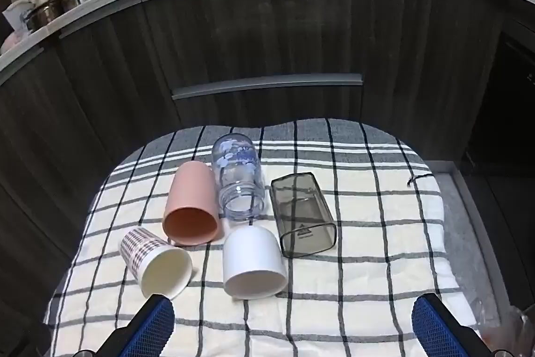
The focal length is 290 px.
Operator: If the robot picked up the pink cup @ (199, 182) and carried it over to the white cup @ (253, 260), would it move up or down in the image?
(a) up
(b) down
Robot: (b)
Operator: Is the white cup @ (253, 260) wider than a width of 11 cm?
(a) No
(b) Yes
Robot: (a)
